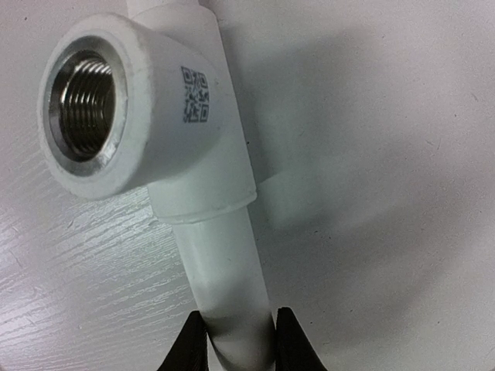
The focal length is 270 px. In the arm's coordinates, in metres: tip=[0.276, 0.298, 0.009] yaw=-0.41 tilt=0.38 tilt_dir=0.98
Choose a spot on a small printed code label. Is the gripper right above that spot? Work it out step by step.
Small printed code label: at (196, 94)
Going straight down, the gripper lands at: (247, 319)
Offset right in the image ≈ -0.013 m
Offset up in the image ≈ 0.073 m
Image right, in the arm's axes = (cos(yaw), sin(yaw)) = (cos(-0.41), sin(-0.41)) = (0.917, -0.399)
Image up, in the arm's axes = (-sin(yaw), cos(yaw)) = (0.399, 0.917)
Move = offset right · image right + offset up · image up = -0.013 · (0.917, -0.399) + 0.073 · (0.399, 0.917) = (0.017, 0.072) m
Target = tip + move = (0.276, 0.298) + (0.017, 0.072) = (0.293, 0.370) m
Length of the move = √(0.017² + 0.072²) = 0.074 m
Lined up (within 0.02 m)? 0.074 ≥ 0.02, so no
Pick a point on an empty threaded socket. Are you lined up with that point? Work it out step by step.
Empty threaded socket: at (81, 100)
Going straight down, the gripper lands at: (247, 319)
Offset right in the image ≈ -0.039 m
Offset up in the image ≈ 0.074 m
Image right, in the arm's axes = (cos(yaw), sin(yaw)) = (cos(-0.41), sin(-0.41)) = (0.917, -0.399)
Image up, in the arm's axes = (-sin(yaw), cos(yaw)) = (0.399, 0.917)
Move = offset right · image right + offset up · image up = -0.039 · (0.917, -0.399) + 0.074 · (0.399, 0.917) = (-0.006, 0.083) m
Target = tip + move = (0.276, 0.298) + (-0.006, 0.083) = (0.270, 0.381) m
Length of the move = √((-0.006)² + 0.083²) = 0.083 m
Lined up (within 0.02 m)? 0.083 ≥ 0.02, so no
